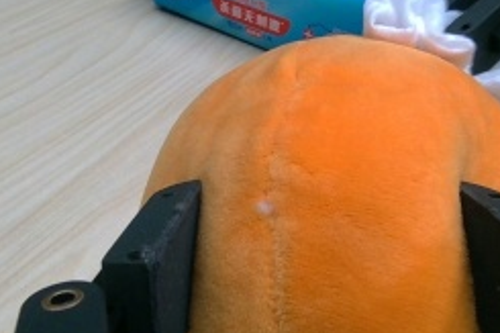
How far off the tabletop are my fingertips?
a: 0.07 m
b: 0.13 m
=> a: 0.07 m
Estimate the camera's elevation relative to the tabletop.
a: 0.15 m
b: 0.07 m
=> a: 0.15 m
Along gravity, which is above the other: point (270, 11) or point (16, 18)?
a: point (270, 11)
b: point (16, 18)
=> a: point (270, 11)
